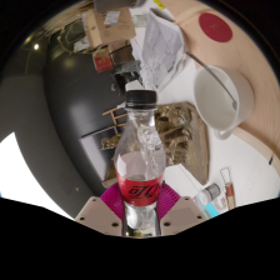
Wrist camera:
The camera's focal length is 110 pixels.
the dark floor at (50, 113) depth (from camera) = 1895 mm
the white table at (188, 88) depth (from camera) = 281 mm
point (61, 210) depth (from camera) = 1324 mm
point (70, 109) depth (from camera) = 1976 mm
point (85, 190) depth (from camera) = 2454 mm
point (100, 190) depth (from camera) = 2826 mm
